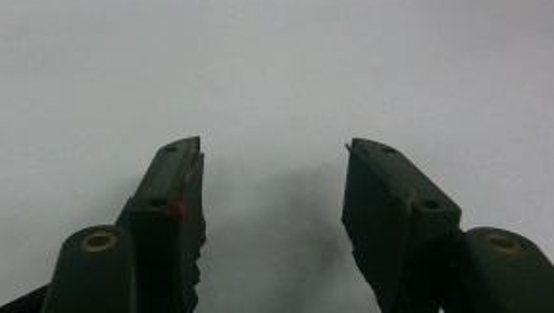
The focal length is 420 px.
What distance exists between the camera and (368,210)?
8.8 cm

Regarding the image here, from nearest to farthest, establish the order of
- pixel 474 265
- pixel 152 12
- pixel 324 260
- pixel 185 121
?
pixel 474 265 < pixel 324 260 < pixel 185 121 < pixel 152 12

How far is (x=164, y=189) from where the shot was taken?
0.075 m

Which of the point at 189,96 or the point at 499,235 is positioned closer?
the point at 499,235

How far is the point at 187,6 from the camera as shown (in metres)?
0.164

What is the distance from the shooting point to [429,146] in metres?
0.135

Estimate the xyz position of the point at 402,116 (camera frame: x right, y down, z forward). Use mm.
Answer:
(41, -13, 141)

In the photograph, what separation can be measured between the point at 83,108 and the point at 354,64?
0.095m

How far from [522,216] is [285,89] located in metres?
0.080

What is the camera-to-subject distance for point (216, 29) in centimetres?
15.8

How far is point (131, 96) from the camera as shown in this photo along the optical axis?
0.139m

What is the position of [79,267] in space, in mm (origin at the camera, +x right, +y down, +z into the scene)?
(-29, 17, 59)

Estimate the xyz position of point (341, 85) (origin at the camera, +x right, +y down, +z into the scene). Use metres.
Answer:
(0.022, -0.024, 0.146)

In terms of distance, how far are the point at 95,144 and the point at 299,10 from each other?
9.3 centimetres

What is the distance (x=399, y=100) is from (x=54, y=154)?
11.3 cm

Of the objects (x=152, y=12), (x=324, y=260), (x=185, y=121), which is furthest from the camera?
(x=152, y=12)

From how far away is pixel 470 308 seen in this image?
2.60 inches

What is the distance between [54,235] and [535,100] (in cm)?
15.8

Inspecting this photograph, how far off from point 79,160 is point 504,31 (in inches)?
6.28

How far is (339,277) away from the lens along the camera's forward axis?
0.112 metres

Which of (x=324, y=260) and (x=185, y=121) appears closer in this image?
(x=324, y=260)

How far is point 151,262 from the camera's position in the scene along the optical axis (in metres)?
0.070

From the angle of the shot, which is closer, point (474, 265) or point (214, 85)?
point (474, 265)
